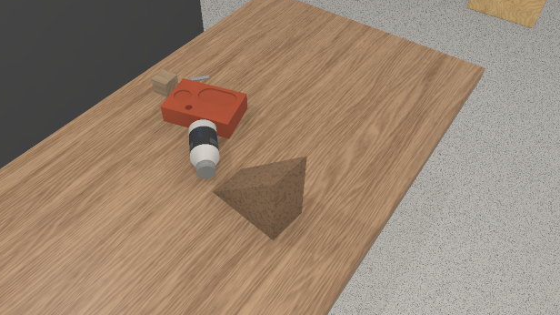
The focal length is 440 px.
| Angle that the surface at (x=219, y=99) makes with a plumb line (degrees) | 89 |
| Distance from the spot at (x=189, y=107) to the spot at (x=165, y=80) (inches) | 3.4 |
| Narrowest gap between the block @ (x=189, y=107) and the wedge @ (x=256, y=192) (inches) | 2.8 |
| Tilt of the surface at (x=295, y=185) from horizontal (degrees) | 90 |
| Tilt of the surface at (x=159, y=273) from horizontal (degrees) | 0 |
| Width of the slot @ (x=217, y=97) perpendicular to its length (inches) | 1.5 |
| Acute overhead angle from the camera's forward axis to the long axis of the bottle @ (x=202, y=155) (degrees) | 11 |
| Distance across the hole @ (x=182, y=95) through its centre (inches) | 1.2 |
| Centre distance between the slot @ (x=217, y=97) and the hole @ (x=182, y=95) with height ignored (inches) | 2.5 |
